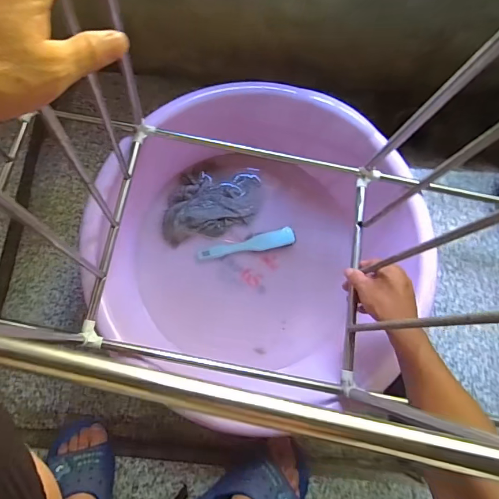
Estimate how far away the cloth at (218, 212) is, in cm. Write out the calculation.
Edges: (164, 209), (259, 209)
Actual size ≈ 20.2 cm
Size in pixels = 259 - 164 = 95 px
Focal length ≈ 400 px
Depth = focal length * actual size / size in pixels = 400 * 20.2 / 95 = 85.1 cm
